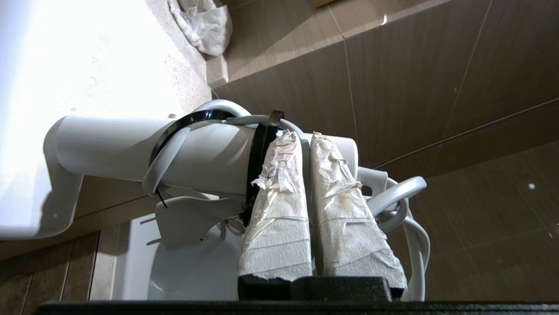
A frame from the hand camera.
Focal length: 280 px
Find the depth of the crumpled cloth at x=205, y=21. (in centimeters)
The crumpled cloth at x=205, y=21 sits about 58.3 centimeters away.

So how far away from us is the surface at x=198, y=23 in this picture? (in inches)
Roughly 22.9 inches from the viewpoint.

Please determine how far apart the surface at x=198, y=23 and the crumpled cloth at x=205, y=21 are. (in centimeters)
Around 1.7 centimeters.

